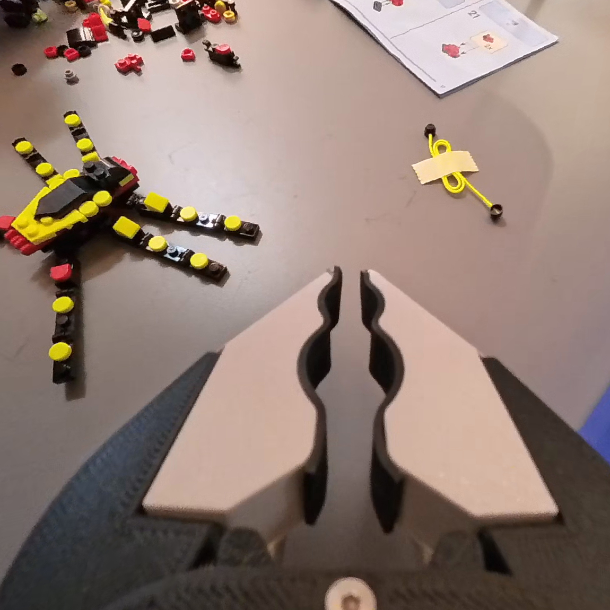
> Please report the distance between the lens and the spot at pixel (x=205, y=210).
23.6 centimeters
> How much more remote from the camera is the spot at pixel (x=31, y=119) than the spot at pixel (x=523, y=165)?
5.6 centimeters
> Which is the more distant of the spot at pixel (x=35, y=62) and the spot at pixel (x=367, y=162)?
The spot at pixel (x=35, y=62)
> Next, the distance between the spot at pixel (x=367, y=162) and the spot at pixel (x=504, y=156).
7.8 centimeters
> I'd like the distance from the camera to the spot at pixel (x=49, y=404).
19.4 centimeters
> Calculate the distance from the spot at pixel (x=31, y=119) to the spot at pixel (x=523, y=165).
29.4 centimeters
> How far back from the lens is the spot at pixel (x=504, y=156)?
23.2 centimeters
